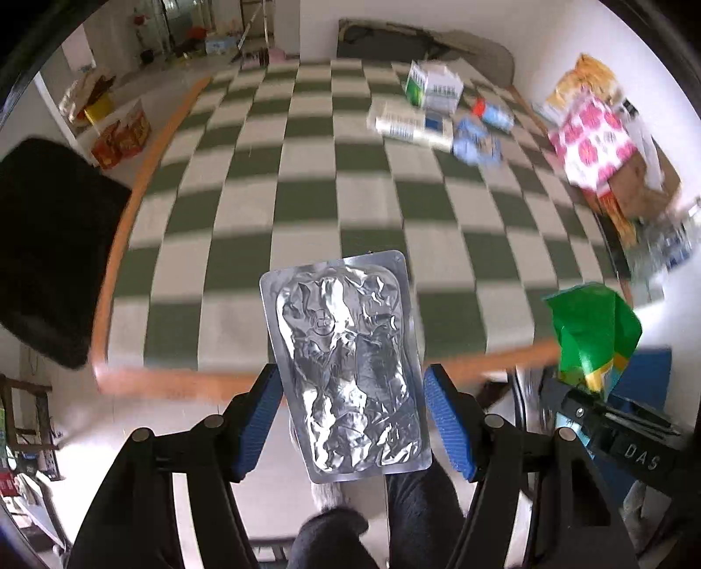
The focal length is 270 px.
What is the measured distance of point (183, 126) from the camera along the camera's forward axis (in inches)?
13.61

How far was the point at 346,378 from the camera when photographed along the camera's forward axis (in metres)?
0.10

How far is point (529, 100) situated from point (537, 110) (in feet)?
0.18

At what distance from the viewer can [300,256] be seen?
275 millimetres

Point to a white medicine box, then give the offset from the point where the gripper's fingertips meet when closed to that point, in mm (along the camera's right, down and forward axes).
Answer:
[412,125], offset (91, -300, 212)

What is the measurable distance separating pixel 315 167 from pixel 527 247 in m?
0.31

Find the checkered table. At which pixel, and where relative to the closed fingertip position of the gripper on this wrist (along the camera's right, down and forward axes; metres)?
(307, 184), offset (-0.056, -0.175, 0.176)

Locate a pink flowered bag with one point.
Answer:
(592, 140)

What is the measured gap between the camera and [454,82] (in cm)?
34.0

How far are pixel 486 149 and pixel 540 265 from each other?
198mm

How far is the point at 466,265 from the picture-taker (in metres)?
0.29

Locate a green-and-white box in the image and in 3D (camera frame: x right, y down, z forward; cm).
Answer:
(432,86), at (14.0, -37.6, 34.9)

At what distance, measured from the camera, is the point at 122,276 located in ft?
0.82

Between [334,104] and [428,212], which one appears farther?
[334,104]

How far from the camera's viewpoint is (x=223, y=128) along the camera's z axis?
341 mm

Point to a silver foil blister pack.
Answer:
[346, 363]

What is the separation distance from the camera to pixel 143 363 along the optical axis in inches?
8.82

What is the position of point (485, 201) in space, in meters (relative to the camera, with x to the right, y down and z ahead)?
(0.185, -0.136, 0.326)

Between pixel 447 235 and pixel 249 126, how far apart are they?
0.35 metres

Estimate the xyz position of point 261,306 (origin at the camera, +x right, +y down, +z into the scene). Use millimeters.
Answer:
(-90, 7, 255)

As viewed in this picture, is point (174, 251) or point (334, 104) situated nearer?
point (174, 251)

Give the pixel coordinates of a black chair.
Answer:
(48, 245)

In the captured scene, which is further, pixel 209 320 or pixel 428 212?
pixel 428 212
